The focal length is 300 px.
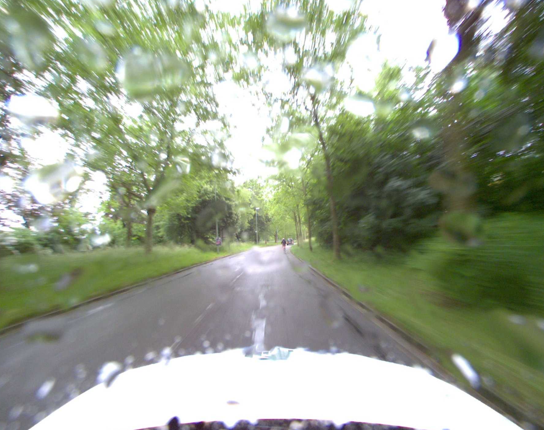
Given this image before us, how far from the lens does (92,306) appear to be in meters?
7.60

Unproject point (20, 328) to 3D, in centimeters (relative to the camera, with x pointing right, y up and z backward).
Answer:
(-493, -220, -554)

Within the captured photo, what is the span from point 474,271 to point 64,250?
3832 centimetres

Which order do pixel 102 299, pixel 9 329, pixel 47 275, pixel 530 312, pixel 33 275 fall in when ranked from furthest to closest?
pixel 47 275
pixel 33 275
pixel 102 299
pixel 9 329
pixel 530 312

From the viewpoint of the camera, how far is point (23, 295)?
7890 millimetres

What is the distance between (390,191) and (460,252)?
8.53m

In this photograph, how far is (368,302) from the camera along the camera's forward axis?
6.51 meters

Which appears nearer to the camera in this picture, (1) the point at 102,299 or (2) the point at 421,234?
(1) the point at 102,299

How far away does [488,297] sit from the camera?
5.27 m

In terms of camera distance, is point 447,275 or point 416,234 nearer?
point 447,275

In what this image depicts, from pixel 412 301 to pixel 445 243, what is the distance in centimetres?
125

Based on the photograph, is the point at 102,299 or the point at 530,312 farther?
the point at 102,299

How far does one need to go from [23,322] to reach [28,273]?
17.8 feet

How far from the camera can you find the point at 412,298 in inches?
229

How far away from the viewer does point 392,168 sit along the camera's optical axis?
534 inches

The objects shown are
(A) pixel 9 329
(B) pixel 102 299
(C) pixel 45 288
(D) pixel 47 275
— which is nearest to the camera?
(A) pixel 9 329

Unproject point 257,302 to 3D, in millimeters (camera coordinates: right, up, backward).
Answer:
(-369, -2154, -7220)

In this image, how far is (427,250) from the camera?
579 cm

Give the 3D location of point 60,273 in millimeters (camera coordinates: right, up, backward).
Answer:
(-8463, -2311, -11489)

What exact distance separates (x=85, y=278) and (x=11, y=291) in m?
3.58

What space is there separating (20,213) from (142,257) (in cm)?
2267

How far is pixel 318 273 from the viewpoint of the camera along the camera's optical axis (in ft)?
42.4

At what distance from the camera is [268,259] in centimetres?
2335
